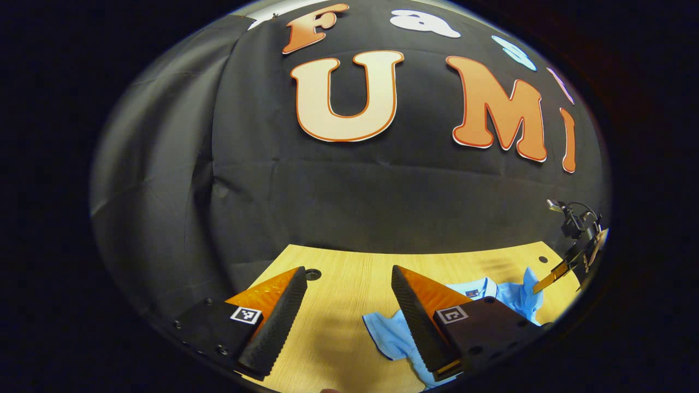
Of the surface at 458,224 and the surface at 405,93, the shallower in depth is the surface at 405,93.
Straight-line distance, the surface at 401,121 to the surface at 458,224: 0.367 meters.
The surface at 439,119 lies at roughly 0.332 meters from the camera.
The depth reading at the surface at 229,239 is 0.499 meters.
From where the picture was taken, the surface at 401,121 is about 0.361 meters away.
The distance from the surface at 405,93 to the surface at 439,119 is 0.107 meters.
